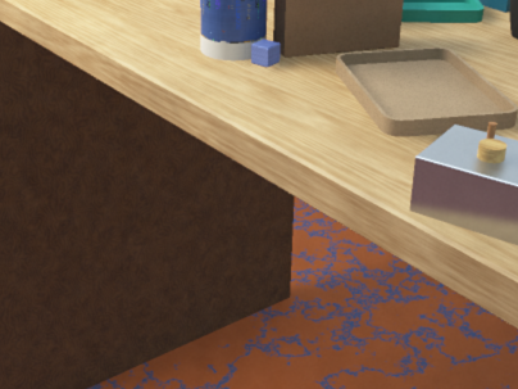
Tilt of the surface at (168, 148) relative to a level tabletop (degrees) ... 90
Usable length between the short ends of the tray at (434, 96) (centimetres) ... 13
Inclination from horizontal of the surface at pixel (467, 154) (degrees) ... 0
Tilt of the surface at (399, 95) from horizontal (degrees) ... 0
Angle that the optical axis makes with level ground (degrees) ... 29
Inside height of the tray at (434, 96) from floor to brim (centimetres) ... 1
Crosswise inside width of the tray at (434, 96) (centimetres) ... 9
